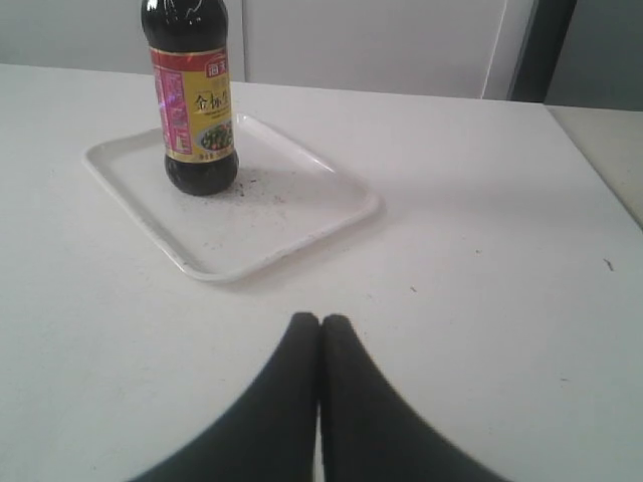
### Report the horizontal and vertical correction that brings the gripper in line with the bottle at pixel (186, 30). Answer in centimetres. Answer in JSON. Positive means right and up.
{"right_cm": -9.5, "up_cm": 7.4}

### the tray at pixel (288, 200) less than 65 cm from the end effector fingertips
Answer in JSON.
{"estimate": true}

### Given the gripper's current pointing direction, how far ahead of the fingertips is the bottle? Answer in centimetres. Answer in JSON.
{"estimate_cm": 29.3}

